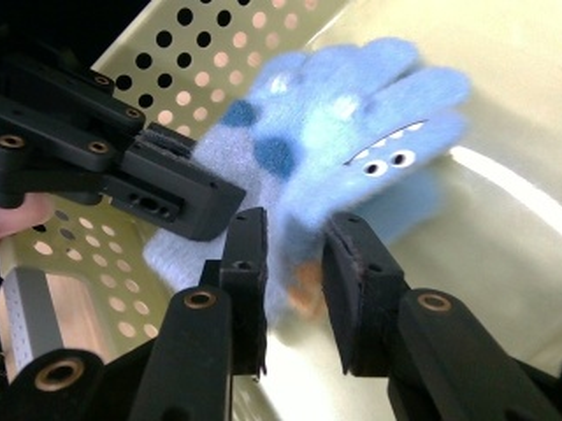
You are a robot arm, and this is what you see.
Which has more distance from the camera: the glove located at (332, 132) or pixel (222, 318)?
The glove located at (332, 132).

What's the z-distance of pixel (327, 181) from the camera, in centimeters?
The camera is 11.1 centimeters from pixel (327, 181).

i need the depth for pixel (116, 385)
In centimeters, please.
Its depth is about 5.3 centimeters.

